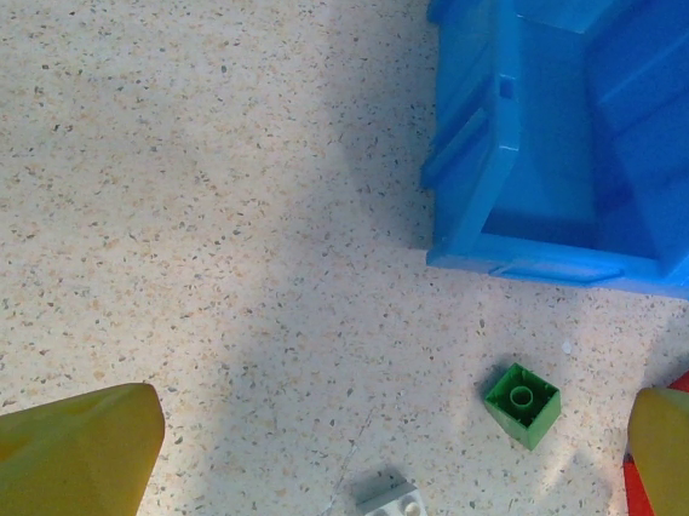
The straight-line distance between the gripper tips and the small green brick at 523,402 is 8 inches.
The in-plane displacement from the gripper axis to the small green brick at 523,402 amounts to 3 inches to the right and 6 inches down.
